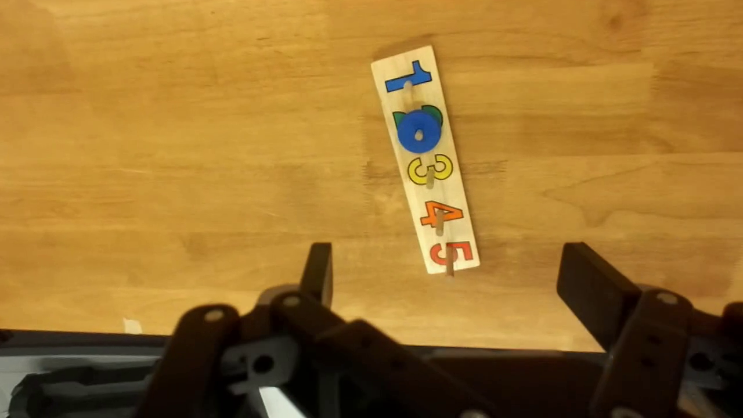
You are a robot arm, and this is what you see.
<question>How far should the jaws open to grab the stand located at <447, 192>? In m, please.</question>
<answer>0.054 m</answer>
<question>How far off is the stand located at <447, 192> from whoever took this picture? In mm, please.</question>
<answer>406 mm</answer>
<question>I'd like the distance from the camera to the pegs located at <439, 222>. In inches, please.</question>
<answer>16.4 in</answer>
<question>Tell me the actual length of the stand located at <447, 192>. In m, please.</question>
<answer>0.197 m</answer>
